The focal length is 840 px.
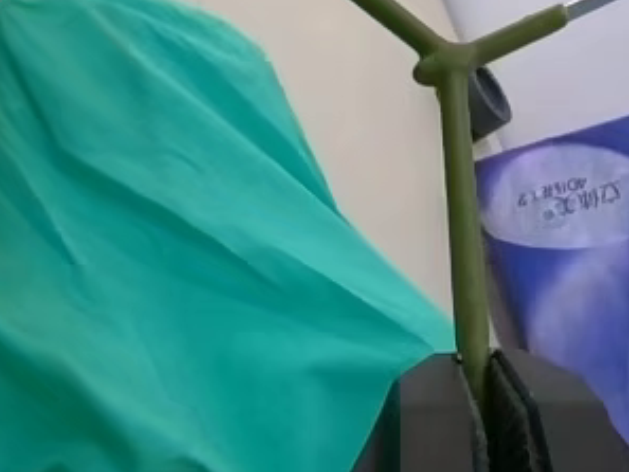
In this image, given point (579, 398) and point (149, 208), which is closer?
point (579, 398)

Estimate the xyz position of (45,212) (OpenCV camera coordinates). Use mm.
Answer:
(-82, -7, 266)

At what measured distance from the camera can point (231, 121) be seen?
373 millimetres

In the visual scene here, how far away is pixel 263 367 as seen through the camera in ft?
0.955

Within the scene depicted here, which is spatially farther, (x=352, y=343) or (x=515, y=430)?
(x=352, y=343)

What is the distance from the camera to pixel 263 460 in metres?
0.269

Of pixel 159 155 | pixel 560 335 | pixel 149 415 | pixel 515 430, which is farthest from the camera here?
pixel 560 335

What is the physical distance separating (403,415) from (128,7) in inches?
12.30

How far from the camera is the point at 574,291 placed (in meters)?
0.531

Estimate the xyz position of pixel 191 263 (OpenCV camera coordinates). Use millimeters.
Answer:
(-42, 10, 299)

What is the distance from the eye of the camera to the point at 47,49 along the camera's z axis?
0.300m

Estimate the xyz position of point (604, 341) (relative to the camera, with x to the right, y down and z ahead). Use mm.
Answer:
(186, 68, 514)

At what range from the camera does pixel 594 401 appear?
0.259ft

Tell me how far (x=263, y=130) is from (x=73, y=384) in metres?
0.191

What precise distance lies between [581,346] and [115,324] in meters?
0.350

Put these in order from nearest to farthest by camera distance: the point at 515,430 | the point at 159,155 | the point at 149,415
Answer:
1. the point at 515,430
2. the point at 149,415
3. the point at 159,155

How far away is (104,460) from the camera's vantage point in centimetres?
21.5

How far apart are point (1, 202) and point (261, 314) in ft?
0.314

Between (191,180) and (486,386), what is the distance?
0.237 m

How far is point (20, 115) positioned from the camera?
28.1 centimetres

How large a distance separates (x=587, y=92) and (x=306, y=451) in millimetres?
548

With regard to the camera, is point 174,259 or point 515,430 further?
point 174,259

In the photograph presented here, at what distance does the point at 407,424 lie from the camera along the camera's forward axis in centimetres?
7.6
